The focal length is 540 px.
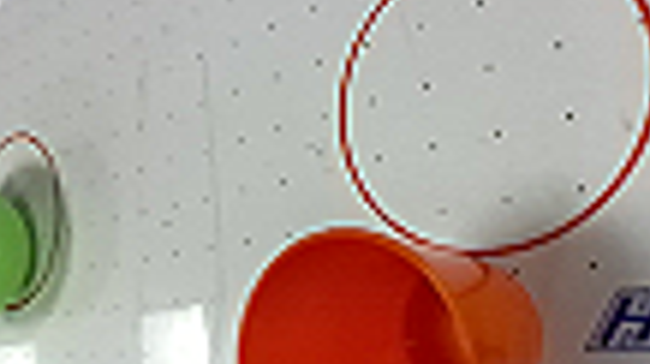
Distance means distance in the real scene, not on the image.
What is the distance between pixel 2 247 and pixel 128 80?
12.9cm

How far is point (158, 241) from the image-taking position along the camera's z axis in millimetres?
310

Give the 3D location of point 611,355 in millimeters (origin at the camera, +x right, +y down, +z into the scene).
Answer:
(91, 55, 160)

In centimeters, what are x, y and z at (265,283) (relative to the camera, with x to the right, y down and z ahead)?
(-1.6, 2.8, 15.2)

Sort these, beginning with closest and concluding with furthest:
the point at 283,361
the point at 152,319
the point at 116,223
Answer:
the point at 283,361, the point at 152,319, the point at 116,223

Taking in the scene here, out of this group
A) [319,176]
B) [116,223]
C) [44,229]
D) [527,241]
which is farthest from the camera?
[44,229]

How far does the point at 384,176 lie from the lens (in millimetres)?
222

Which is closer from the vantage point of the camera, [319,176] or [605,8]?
[605,8]

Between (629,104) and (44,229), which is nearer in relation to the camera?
(629,104)

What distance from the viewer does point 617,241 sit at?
0.534 ft

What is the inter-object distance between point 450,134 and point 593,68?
5.6cm

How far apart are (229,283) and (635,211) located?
0.612 ft

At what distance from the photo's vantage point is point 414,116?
216 millimetres

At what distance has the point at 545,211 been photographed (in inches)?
7.02

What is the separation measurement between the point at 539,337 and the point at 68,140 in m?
0.325

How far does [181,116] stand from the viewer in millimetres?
309

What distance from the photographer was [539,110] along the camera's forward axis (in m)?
0.184

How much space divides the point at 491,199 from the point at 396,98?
6.0 centimetres

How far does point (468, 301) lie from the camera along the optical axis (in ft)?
0.413

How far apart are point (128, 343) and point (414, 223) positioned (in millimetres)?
194

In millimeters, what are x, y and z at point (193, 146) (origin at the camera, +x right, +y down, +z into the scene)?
(-69, -19, 300)

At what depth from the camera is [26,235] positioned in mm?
381

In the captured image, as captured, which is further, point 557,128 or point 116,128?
point 116,128
